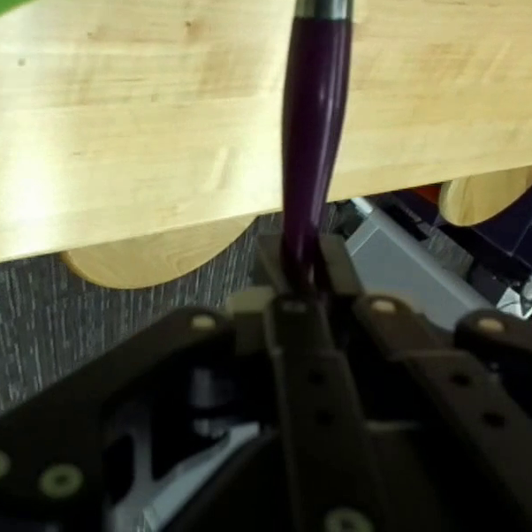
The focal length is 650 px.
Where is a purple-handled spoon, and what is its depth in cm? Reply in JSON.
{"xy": [317, 42], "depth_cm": 14.8}
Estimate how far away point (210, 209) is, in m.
0.327
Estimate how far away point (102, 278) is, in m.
0.792
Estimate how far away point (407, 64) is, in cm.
33.7
